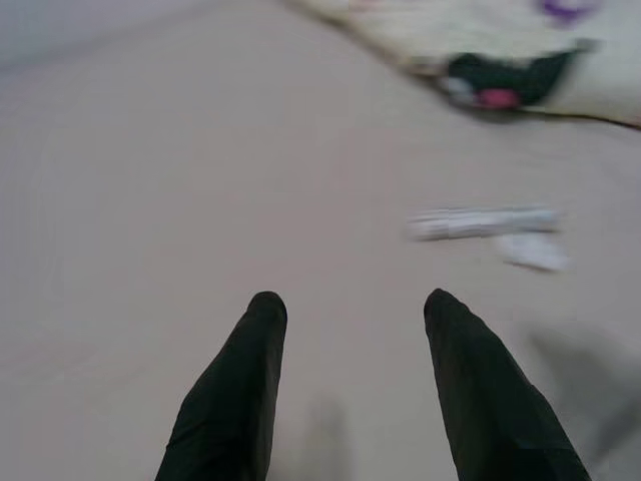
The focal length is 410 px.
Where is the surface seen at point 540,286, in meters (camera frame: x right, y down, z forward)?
(0.197, 0.043, 0.367)

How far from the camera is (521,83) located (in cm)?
45.2

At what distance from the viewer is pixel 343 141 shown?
495 mm

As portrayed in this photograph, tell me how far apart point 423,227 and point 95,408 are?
0.329m

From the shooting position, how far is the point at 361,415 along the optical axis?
31.4cm

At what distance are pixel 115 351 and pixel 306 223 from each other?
0.213 meters

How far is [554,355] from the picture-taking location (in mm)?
333

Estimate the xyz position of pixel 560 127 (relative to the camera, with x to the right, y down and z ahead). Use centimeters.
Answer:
(28.2, -13.2, 48.2)

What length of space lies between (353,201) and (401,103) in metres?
0.178

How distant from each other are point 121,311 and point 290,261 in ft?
0.539

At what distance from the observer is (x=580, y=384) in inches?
12.59

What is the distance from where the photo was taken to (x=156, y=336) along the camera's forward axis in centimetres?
36.1

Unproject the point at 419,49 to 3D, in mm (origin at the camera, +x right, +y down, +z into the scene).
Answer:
(124, -246, 528)

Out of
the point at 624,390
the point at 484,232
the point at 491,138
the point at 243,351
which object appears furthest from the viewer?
the point at 491,138

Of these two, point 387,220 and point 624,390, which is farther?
point 387,220

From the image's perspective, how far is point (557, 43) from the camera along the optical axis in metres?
0.456

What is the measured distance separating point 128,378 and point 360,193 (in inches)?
11.13

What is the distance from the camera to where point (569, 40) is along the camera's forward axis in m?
0.452

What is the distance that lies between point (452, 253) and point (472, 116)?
0.208 meters

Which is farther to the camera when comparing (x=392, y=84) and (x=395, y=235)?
(x=392, y=84)

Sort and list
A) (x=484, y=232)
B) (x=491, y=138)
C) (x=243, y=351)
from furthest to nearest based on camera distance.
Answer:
(x=491, y=138), (x=484, y=232), (x=243, y=351)

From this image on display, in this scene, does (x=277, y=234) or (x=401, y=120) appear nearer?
(x=277, y=234)

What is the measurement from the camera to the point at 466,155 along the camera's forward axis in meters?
0.466
